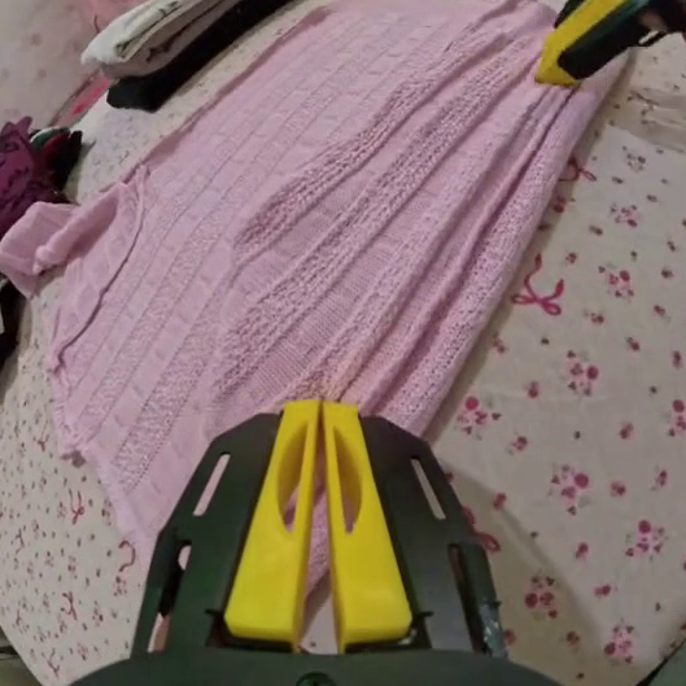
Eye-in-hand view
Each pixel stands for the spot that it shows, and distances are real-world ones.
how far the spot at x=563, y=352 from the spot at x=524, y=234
Roughly 0.067 m
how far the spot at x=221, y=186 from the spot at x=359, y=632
Roughly 0.353 m
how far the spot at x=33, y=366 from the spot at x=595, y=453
Roughly 0.580 m
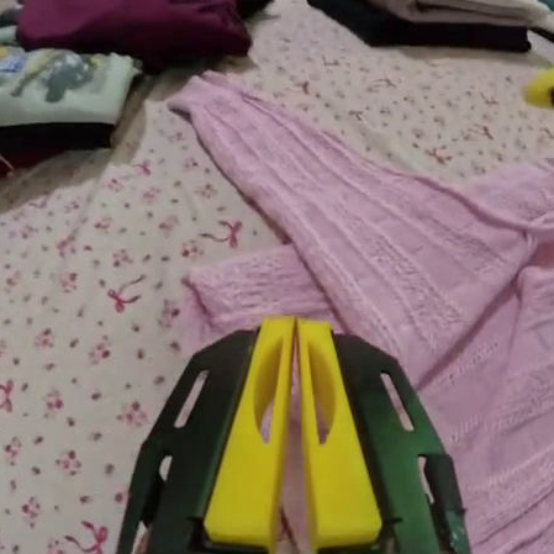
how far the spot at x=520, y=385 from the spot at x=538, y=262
Roughly 0.137 m
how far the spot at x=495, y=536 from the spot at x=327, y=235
Roughly 0.246 m
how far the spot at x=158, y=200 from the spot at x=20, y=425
Roughly 0.232 m
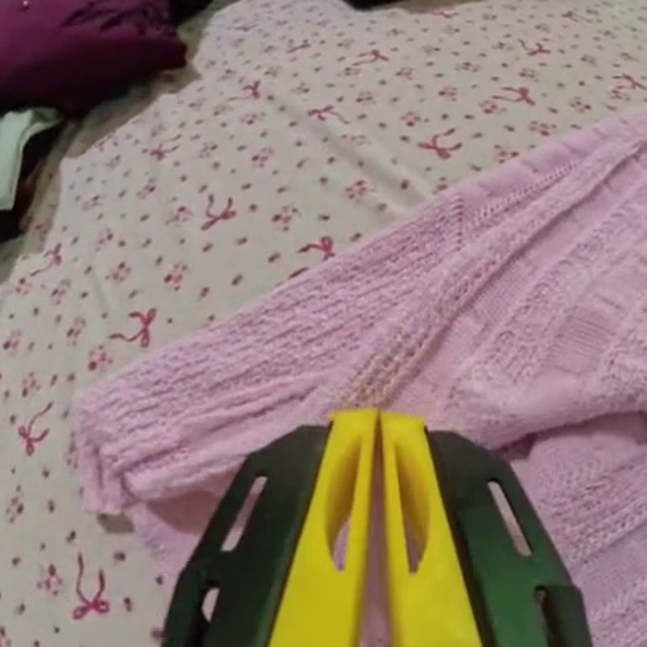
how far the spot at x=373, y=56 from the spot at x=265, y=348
Roughly 0.326 m
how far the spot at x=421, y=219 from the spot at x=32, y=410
Roughly 0.278 m
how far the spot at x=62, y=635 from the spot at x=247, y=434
Roughly 0.160 m
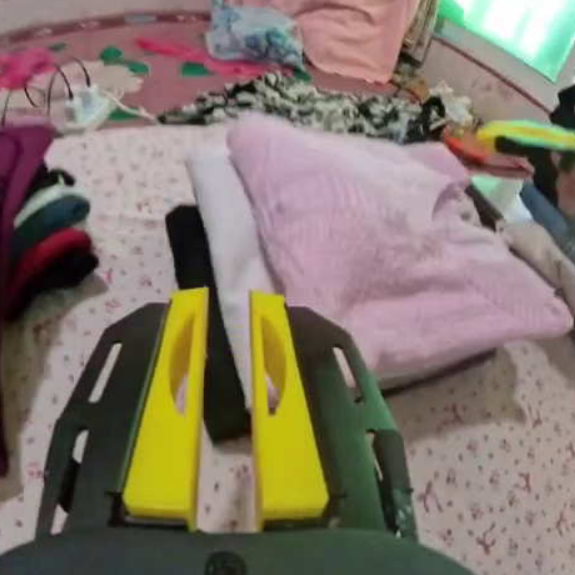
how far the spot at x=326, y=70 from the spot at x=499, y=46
Roughly 0.808 m
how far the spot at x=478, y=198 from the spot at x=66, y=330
Roughly 0.785 m
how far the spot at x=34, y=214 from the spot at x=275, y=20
Roughly 1.416 m
